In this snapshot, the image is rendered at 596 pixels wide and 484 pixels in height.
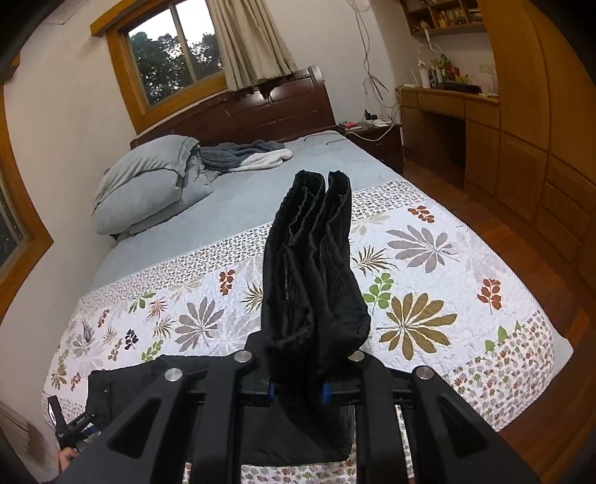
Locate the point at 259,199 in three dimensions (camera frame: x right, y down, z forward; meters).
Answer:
(-0.168, -0.249, 1.006)

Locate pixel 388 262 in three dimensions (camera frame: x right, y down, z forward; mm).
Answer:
(211, 18, 500)

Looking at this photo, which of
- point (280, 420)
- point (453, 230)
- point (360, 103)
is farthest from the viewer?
point (360, 103)

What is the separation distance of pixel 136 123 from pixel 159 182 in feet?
4.24

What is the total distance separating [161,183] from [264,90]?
1208 millimetres

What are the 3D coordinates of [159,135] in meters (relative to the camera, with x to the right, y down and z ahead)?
(-1.259, -1.092, 1.615)

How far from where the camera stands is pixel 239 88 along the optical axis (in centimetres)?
146.1

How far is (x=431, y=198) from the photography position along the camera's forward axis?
64.1 cm

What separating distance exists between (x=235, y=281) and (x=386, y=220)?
1.534ft

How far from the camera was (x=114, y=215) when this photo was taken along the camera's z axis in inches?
41.37

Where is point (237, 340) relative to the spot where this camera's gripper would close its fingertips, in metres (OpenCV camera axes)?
(-0.134, 0.156, 0.348)

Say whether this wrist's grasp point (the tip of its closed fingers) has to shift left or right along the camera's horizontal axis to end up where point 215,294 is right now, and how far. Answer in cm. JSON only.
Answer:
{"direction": "left", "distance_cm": 23.7}

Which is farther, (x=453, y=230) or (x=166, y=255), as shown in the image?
(x=166, y=255)

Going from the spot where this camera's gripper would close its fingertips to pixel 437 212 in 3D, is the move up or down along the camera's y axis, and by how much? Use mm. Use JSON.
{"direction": "up", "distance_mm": 162}

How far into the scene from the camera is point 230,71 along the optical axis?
134.8cm

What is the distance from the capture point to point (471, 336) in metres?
0.30

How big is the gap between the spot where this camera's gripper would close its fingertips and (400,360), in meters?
0.30

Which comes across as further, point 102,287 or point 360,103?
point 360,103

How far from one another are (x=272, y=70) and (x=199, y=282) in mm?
1727

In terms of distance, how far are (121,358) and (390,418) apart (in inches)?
30.34

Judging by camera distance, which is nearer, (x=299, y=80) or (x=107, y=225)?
(x=107, y=225)

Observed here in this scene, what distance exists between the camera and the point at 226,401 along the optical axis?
0.05m

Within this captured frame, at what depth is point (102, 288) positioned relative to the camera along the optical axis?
0.84 metres

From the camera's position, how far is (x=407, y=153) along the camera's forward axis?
206.5 centimetres

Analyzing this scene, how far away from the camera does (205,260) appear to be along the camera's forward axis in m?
0.77

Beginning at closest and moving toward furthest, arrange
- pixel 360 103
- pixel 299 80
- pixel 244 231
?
1. pixel 244 231
2. pixel 299 80
3. pixel 360 103

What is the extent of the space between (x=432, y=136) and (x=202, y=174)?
79.21 inches
